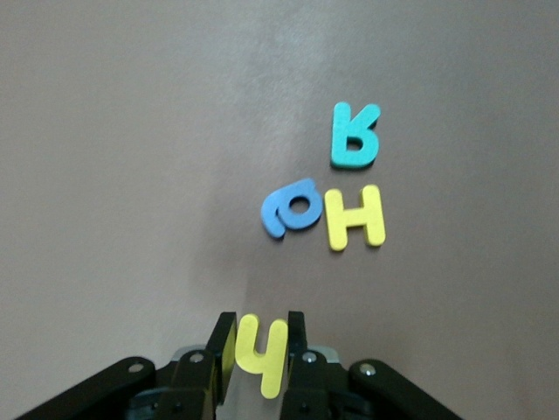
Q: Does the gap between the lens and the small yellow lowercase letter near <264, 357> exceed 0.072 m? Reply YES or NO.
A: YES
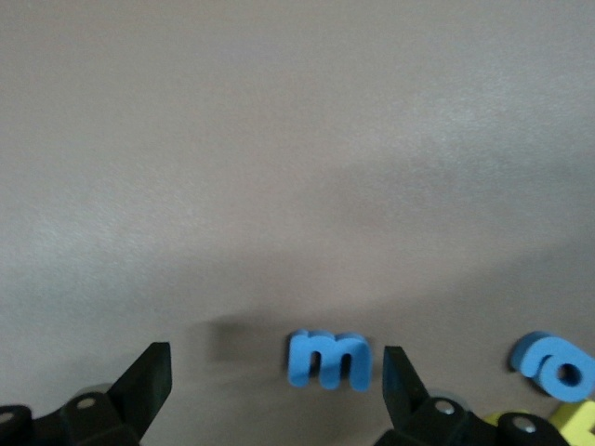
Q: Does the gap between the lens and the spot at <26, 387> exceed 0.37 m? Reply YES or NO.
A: NO
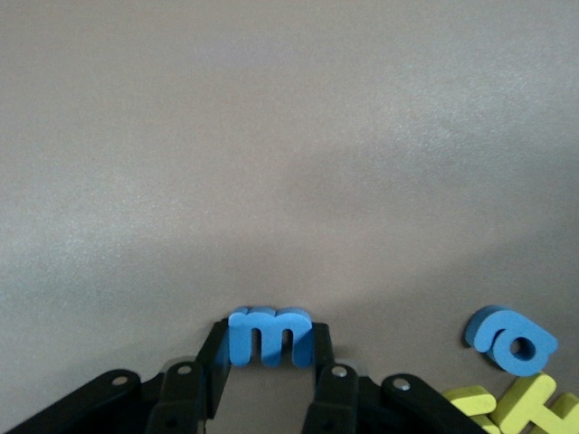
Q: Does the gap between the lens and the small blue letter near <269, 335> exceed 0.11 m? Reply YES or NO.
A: YES
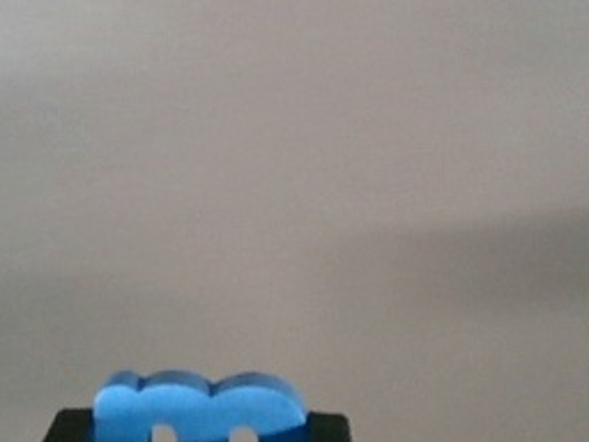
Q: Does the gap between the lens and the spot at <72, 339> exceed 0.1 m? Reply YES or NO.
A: YES
